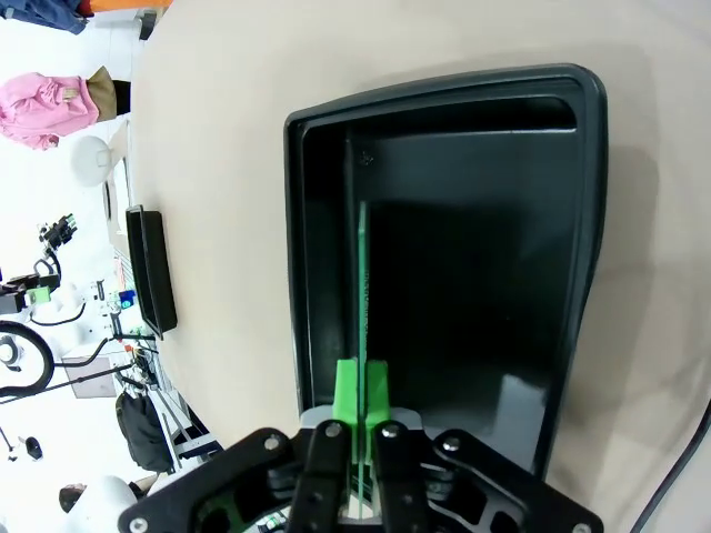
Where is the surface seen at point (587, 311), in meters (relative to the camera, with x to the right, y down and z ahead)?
(0.078, 0.011, 0.118)

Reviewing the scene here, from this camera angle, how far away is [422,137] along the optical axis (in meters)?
0.154

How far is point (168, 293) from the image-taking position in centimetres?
50.8

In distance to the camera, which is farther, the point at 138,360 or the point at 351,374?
the point at 138,360

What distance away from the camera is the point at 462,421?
0.552 ft

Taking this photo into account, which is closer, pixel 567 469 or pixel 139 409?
pixel 567 469

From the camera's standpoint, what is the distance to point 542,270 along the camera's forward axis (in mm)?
127

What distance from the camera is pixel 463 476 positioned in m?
0.092

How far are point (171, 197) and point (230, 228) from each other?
0.593 ft

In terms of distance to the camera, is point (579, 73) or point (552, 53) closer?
point (579, 73)

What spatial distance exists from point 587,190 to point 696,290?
5.1 cm

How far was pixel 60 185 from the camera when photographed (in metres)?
2.213

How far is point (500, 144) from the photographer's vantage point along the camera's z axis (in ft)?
0.426

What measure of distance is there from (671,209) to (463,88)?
7.2cm

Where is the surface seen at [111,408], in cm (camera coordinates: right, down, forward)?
(-181.1, 97.5, 247.5)

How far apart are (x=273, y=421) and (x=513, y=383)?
246mm

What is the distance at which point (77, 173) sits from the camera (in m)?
1.498

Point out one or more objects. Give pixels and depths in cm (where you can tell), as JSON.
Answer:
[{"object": "tray", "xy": [312, 133], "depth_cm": 17.4}, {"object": "thin board", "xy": [363, 279]}]
